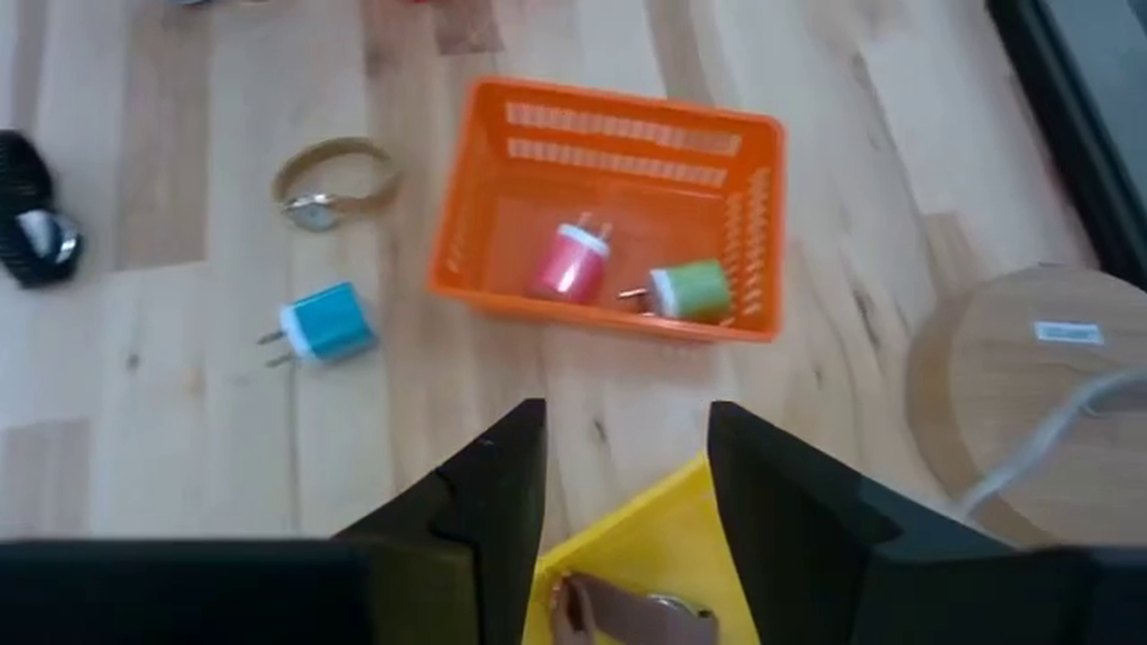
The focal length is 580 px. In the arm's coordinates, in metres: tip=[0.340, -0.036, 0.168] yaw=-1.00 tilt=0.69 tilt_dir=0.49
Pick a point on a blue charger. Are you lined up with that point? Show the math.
Blue charger: at (325, 328)
Spot straight below the gripper: (573, 483)
Gap right in the picture ≈ -0.117 m
Gap up in the picture ≈ 0.067 m
Picture right, in the arm's axes = (cos(yaw), sin(yaw)) = (cos(-1.00), sin(-1.00)) = (0.540, -0.841)
Picture up, in the arm's axes = (-sin(yaw), cos(yaw)) = (0.841, 0.540)
Move = gap right × picture right + gap up × picture up = -0.117 × (0.540, -0.841) + 0.067 × (0.841, 0.540) = (-0.007, 0.135) m
Goal = tip + move = (0.340, -0.036) + (-0.007, 0.135) = (0.333, 0.099) m
Length of the move = √((-0.007)² + 0.135²) = 0.135 m
Lined up (within 0.02 m)? 0.135 ≥ 0.02, so no
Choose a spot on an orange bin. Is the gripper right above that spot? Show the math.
Orange bin: at (667, 167)
Spot straight below the gripper: (573, 483)
Gap right in the picture ≈ 0.049 m
Gap up in the picture ≈ 0.163 m
Picture right, in the arm's axes = (cos(yaw), sin(yaw)) = (cos(-1.00), sin(-1.00)) = (0.540, -0.841)
Picture up, in the arm's axes = (-sin(yaw), cos(yaw)) = (0.841, 0.540)
Move = gap right × picture right + gap up × picture up = 0.049 × (0.540, -0.841) + 0.163 × (0.841, 0.540) = (0.164, 0.047) m
Goal = tip + move = (0.340, -0.036) + (0.164, 0.047) = (0.504, 0.011) m
Length of the move = √(0.164² + 0.047²) = 0.171 m
Lined up (within 0.02 m)? 0.171 ≥ 0.02, so no
